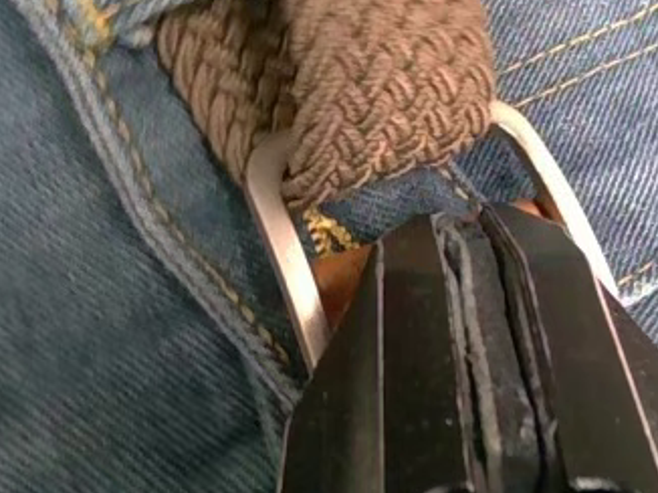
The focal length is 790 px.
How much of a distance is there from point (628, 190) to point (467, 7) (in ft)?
0.120

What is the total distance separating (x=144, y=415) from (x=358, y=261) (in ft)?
0.104

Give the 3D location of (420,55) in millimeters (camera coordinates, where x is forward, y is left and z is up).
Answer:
(94, -11, 23)

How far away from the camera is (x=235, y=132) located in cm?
10.4

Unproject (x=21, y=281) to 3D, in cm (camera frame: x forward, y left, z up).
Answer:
(10.7, 3.9, -0.4)

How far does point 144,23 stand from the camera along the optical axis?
4.18 inches

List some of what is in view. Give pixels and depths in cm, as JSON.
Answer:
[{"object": "silver metal buckle", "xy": [275, 235], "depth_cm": 9.6}]

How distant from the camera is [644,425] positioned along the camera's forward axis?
0.201 ft

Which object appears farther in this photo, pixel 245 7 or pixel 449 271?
pixel 245 7

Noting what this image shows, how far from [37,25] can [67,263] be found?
3.1cm

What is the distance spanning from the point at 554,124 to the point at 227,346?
0.183ft

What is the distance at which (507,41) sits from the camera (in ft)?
0.391

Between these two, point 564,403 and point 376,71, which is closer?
point 564,403

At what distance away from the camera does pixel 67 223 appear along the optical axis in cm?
11.0

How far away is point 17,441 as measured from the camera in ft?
0.325

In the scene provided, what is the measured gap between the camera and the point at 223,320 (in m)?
0.100

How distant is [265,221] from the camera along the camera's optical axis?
0.315ft
